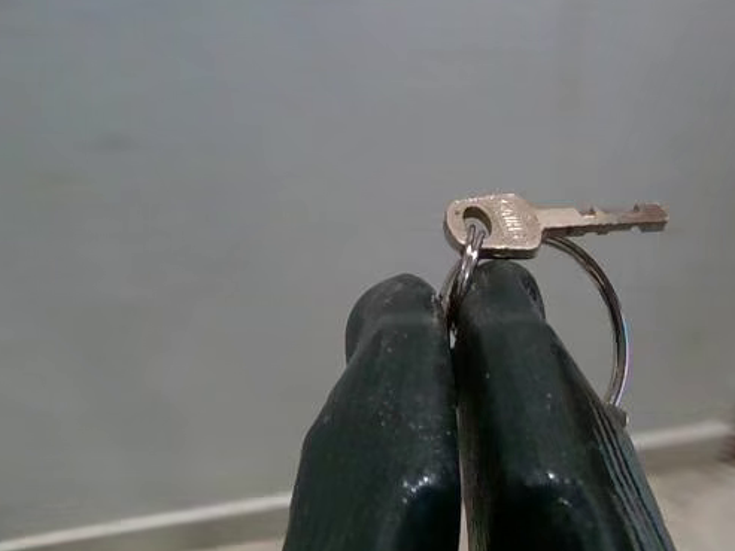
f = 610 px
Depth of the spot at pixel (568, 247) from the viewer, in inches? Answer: 4.4 in.
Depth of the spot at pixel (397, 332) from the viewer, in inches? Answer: 2.9 in.
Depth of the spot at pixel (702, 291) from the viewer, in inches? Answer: 30.3 in.
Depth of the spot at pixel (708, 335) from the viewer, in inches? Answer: 31.5 in.
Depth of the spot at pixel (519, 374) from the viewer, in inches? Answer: 2.6 in.
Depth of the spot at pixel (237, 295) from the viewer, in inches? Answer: 29.7 in.
